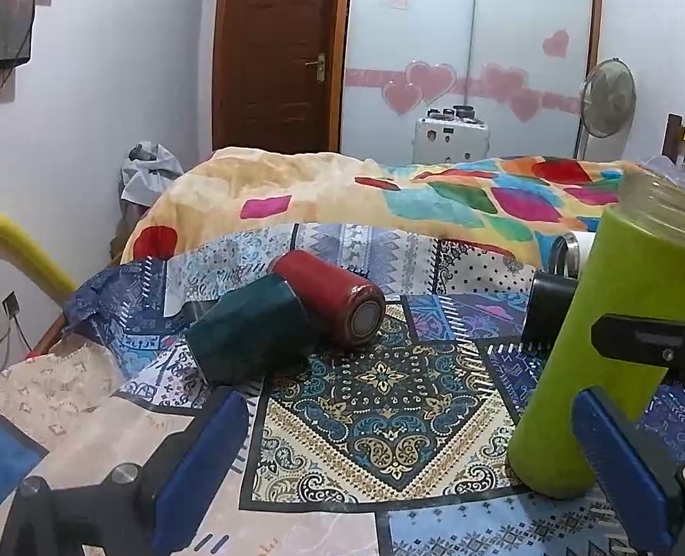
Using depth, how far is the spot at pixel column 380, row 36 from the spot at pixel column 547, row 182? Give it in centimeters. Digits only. 140.5
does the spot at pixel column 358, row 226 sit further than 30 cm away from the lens yes
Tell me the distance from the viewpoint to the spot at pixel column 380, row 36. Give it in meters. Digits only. 1.857
